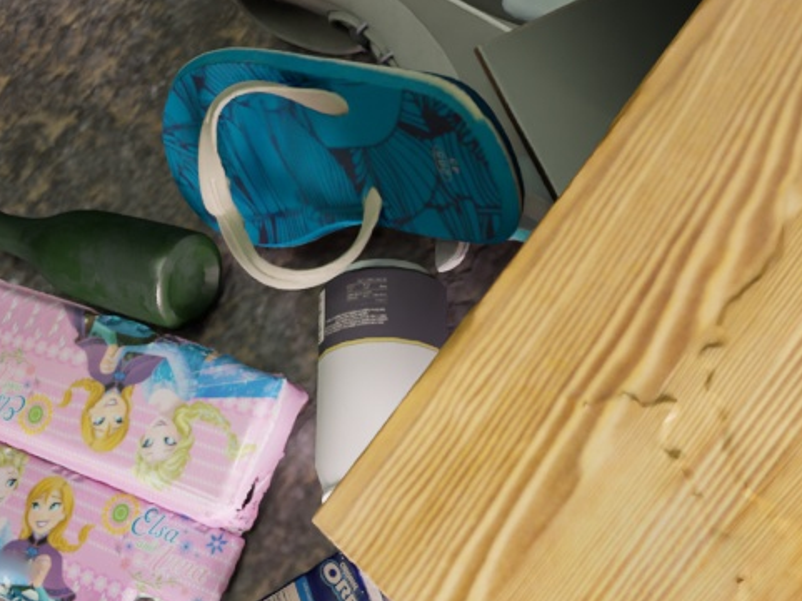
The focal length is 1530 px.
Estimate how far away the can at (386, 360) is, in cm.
74.5
